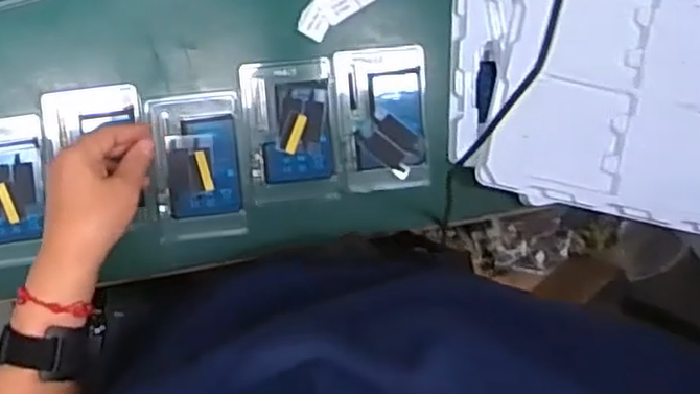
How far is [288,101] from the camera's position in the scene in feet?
2.25

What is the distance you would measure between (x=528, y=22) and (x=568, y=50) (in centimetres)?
4.7

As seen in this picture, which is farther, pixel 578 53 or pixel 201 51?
pixel 578 53

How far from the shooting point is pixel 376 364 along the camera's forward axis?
0.33 meters

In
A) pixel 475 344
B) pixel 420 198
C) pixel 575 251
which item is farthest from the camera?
pixel 575 251

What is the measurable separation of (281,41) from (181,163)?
5.72 inches

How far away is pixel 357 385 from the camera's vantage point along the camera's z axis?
0.33 metres

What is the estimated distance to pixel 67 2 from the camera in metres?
0.62

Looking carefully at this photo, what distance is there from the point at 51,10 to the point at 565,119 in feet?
1.57

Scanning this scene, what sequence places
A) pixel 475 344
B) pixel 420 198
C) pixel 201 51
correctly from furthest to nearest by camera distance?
pixel 420 198 → pixel 201 51 → pixel 475 344

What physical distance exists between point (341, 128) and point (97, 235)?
27.5cm

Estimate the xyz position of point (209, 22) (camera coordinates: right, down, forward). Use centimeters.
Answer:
(-12.6, -15.8, 65.9)

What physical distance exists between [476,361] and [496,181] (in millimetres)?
426

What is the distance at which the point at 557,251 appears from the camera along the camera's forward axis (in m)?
1.15

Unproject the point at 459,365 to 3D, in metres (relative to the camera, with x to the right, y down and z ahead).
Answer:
(0.040, 0.064, 0.315)

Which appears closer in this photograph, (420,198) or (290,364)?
(290,364)

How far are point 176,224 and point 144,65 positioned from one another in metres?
0.15

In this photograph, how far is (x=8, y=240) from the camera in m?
0.62

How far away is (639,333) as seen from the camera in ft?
0.94

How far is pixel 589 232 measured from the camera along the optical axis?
3.790ft

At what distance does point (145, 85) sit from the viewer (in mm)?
651

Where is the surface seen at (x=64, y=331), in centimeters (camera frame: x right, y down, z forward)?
(-18.8, 9.0, 47.6)

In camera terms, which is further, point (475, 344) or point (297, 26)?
point (297, 26)
